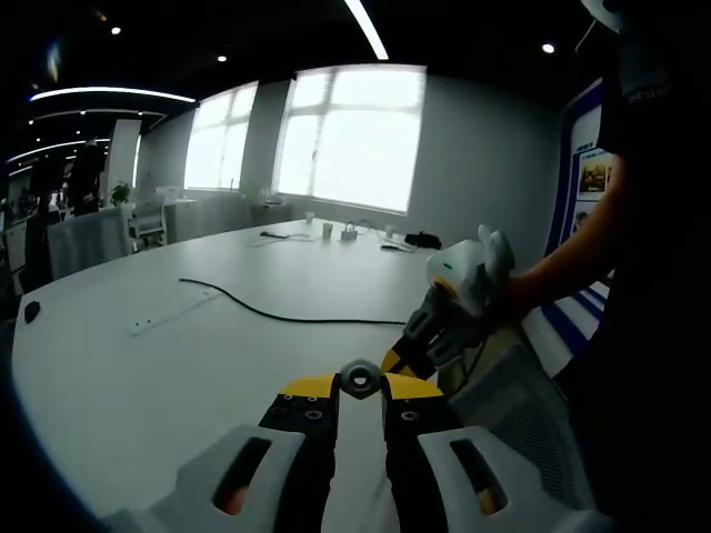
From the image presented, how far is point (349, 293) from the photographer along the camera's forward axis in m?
0.731

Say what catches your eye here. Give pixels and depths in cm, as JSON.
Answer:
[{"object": "gland", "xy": [358, 379], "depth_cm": 12.1}]

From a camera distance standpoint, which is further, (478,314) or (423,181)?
(423,181)

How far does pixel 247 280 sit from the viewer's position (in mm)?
694

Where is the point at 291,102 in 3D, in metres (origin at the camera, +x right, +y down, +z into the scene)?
(-0.956, -2.357, 2.611)

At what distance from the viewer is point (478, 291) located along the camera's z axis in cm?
19.0

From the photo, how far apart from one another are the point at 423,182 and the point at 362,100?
1280mm

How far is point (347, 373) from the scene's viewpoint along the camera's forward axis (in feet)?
0.385

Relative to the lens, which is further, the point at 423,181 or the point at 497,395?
the point at 423,181

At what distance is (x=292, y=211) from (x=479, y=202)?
7.425 feet

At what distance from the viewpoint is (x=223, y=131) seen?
308.4 cm

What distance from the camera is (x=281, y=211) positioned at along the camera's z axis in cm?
281.6

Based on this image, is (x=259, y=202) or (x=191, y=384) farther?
(x=259, y=202)

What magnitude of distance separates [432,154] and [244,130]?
9.438 feet

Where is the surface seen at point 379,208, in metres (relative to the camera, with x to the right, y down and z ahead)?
(0.224, -0.688, 2.570)

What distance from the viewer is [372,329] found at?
21.82 inches

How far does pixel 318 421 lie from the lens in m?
0.068

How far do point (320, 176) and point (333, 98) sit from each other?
107.7 cm
